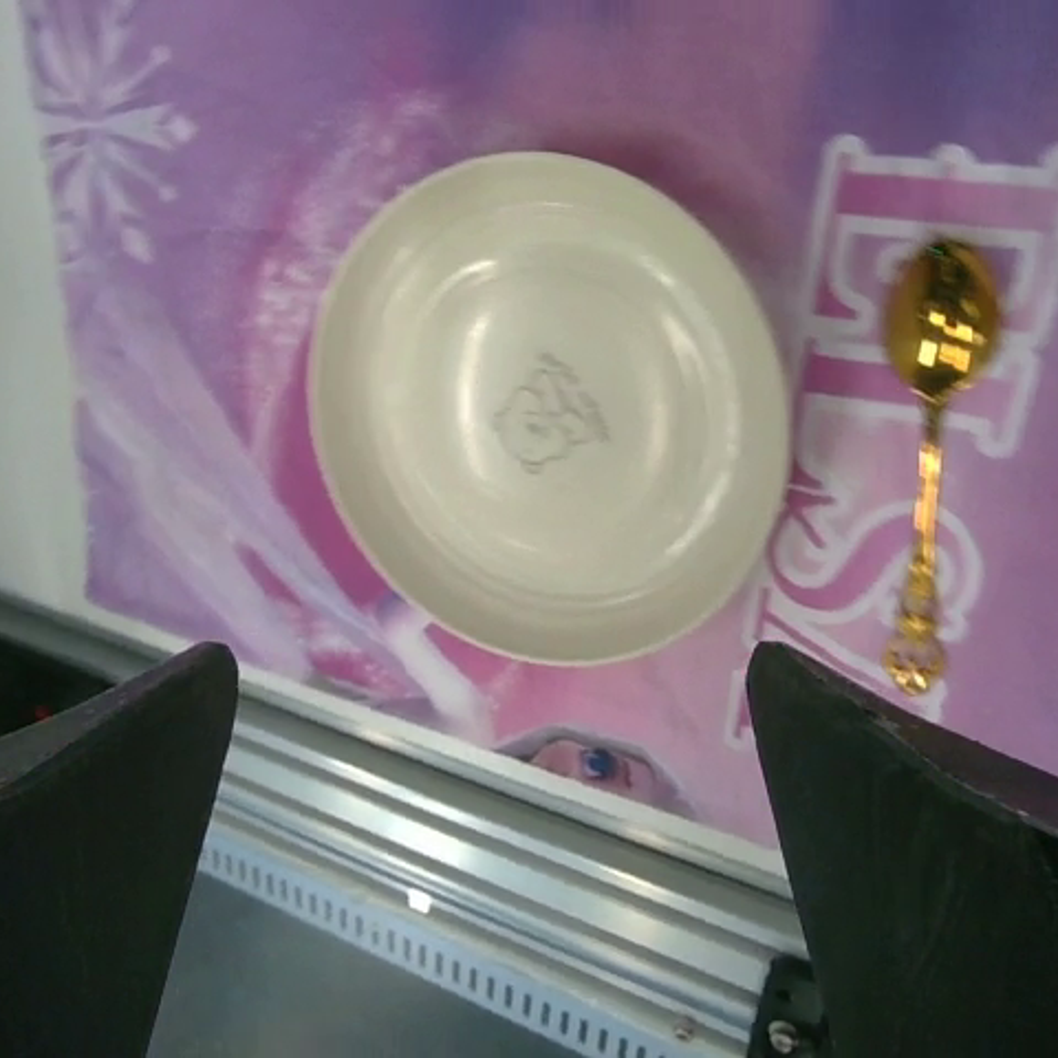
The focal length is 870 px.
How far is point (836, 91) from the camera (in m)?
0.27
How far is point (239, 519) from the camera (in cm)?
44.6
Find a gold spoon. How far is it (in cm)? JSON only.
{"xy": [944, 314], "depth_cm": 26.0}
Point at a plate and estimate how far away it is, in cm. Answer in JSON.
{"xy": [552, 430], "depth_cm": 34.9}
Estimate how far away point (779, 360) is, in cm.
28.3
